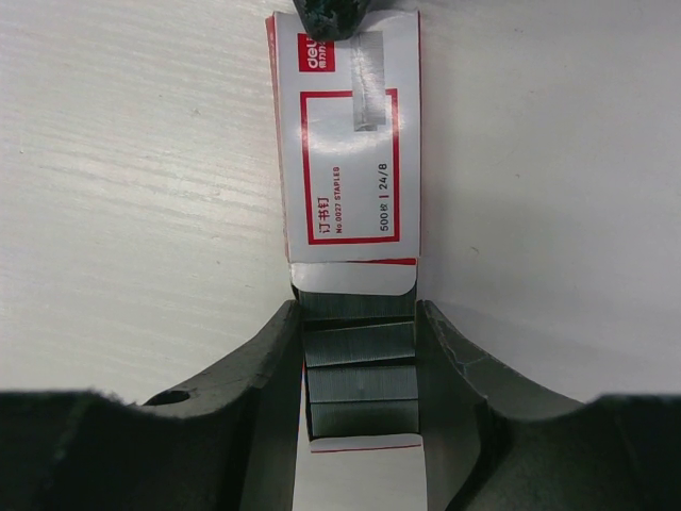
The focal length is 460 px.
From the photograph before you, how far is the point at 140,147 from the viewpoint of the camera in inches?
5.54

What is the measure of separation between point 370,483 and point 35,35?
183mm

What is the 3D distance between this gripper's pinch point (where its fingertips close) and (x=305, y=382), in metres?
0.030

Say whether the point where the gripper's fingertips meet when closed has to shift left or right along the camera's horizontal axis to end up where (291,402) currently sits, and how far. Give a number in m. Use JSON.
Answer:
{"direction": "left", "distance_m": 0.018}

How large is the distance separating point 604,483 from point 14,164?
0.168m

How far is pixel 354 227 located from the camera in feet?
0.434

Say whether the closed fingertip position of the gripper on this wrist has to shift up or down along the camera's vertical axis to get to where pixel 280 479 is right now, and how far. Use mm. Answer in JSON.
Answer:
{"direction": "down", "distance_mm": 28}

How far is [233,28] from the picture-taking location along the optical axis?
0.426 ft

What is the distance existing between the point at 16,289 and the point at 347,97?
0.125 metres

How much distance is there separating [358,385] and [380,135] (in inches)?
3.08

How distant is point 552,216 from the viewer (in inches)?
5.60

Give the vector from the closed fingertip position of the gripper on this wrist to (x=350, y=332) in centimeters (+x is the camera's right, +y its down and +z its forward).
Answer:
(-0.3, 0.7, -0.4)

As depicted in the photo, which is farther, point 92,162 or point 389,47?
point 92,162

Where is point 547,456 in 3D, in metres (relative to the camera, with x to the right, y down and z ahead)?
(0.021, 0.020, 0.045)

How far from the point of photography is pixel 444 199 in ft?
0.465

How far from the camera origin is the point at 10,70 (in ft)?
0.445

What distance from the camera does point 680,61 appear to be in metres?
0.127

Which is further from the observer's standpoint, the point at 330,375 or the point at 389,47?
the point at 330,375

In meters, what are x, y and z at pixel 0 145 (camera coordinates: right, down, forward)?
(-0.101, -0.033, 0.142)

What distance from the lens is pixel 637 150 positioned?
0.444ft

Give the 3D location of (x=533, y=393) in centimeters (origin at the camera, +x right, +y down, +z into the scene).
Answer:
(3.2, 2.3, 7.4)

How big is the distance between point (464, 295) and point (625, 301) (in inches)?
2.18

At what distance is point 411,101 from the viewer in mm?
124

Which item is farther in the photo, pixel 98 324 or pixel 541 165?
pixel 98 324
